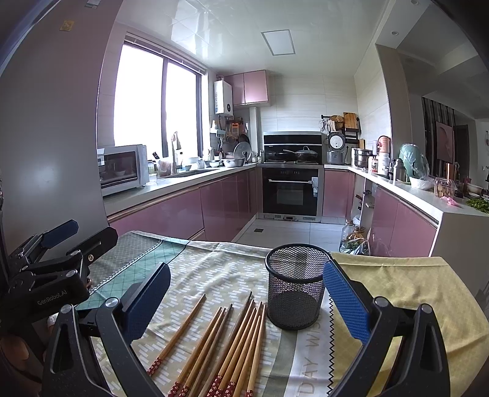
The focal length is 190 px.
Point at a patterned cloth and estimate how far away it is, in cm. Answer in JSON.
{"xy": [306, 361], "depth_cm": 16.6}
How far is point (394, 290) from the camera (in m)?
0.245
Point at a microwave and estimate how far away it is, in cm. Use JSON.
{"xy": [123, 165], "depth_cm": 84.3}
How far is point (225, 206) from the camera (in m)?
1.739
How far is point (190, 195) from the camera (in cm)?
118.4
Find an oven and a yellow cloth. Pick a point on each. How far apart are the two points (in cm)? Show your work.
Oven: at (289, 189), depth ≈ 247.6 cm
Yellow cloth: at (382, 279), depth ≈ 28.2 cm
Offset across the image ≈ 53.9 cm
Depth offset = 247.6 − 28.2 = 219.4 cm
Straight-line distance = √(offset across the image² + depth offset²) = √(53.9² + 219.4²) = 225.9 cm
